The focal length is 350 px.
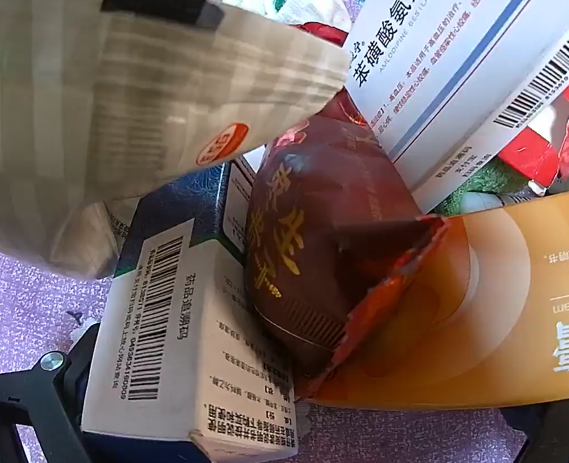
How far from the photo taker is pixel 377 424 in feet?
0.311

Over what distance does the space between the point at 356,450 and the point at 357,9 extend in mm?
240

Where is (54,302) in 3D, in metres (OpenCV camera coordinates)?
(-0.092, 0.031, 0.115)

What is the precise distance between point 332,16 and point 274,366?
0.492 ft

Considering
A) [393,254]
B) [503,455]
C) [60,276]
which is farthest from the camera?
[60,276]

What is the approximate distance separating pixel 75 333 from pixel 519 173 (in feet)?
0.508

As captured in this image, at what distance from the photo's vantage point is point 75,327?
11.1cm

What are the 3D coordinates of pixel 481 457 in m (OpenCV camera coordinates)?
(0.062, 0.078, 0.084)

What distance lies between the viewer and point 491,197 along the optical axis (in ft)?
0.304

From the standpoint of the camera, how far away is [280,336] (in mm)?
66

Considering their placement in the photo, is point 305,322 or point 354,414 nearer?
point 305,322

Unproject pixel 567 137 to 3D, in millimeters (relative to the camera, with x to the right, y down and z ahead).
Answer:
(76, -23, 68)

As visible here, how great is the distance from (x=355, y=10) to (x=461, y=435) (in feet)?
0.779

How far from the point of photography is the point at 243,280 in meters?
0.070

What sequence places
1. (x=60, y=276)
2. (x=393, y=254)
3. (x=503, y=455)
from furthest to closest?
(x=60, y=276) > (x=503, y=455) > (x=393, y=254)

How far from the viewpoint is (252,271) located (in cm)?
6.7

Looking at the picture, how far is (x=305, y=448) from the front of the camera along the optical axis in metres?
0.093

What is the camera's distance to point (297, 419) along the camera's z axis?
9.7 cm

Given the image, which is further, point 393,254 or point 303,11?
point 303,11

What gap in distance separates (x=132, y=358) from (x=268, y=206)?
4.0cm

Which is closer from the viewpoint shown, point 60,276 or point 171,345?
point 171,345

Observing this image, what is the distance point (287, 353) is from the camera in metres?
0.074

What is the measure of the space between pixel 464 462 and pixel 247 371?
86 millimetres
